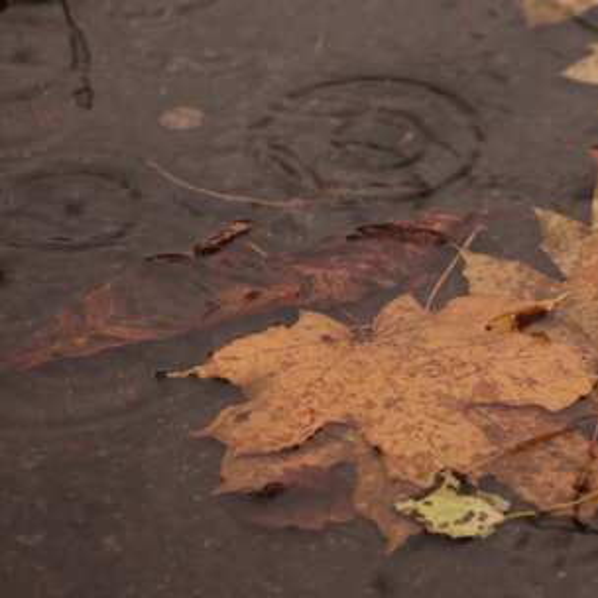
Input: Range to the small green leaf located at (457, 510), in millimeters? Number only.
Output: 643
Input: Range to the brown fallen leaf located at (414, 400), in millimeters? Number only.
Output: 653
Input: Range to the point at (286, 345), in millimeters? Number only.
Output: 675
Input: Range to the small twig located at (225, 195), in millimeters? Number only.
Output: 758
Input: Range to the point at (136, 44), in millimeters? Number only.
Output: 835
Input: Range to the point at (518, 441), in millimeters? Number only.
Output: 654
